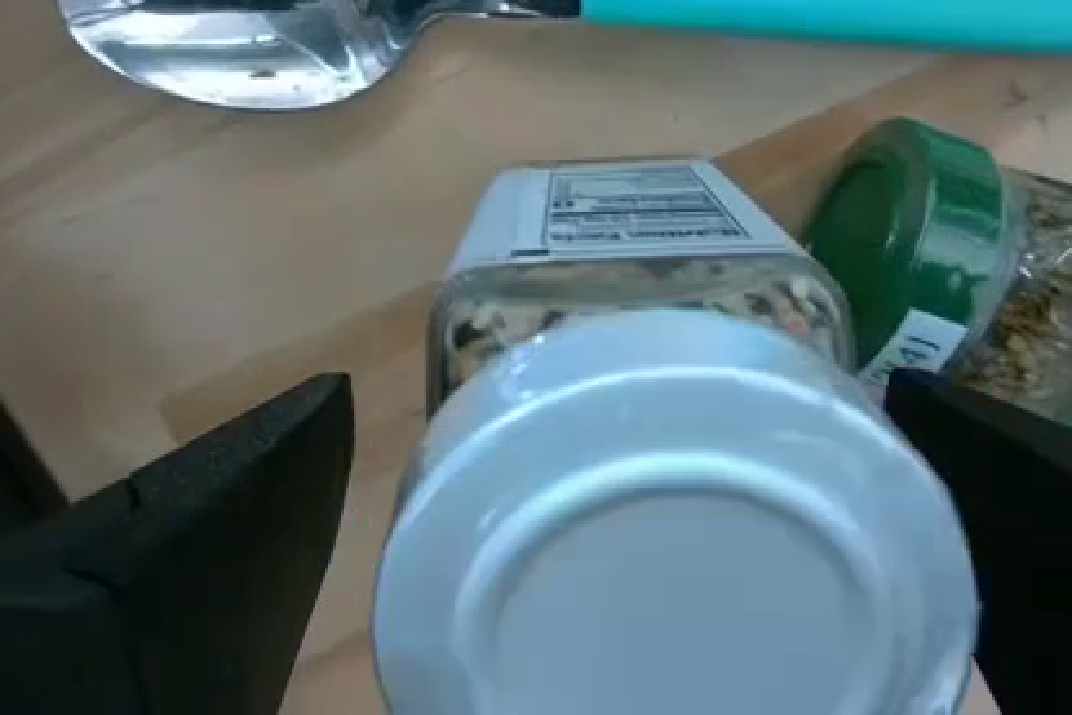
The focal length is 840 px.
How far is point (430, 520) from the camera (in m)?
0.06
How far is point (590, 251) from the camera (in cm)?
8.9
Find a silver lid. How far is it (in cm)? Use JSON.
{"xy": [678, 548], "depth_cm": 6.0}
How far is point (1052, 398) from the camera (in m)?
0.12
